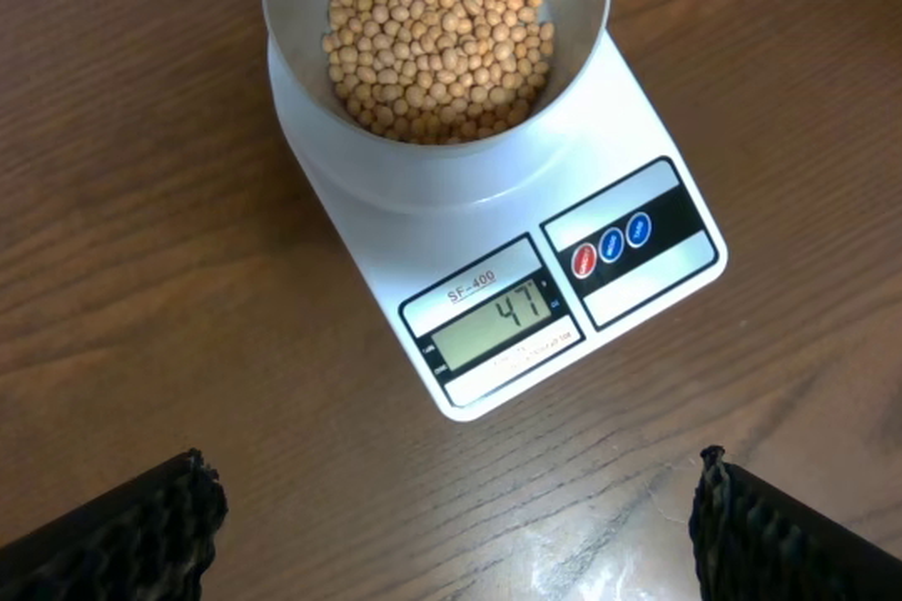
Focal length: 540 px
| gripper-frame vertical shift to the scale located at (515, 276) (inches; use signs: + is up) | -1 |
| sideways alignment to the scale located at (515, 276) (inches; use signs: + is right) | +1 |
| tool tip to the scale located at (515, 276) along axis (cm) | 15 |
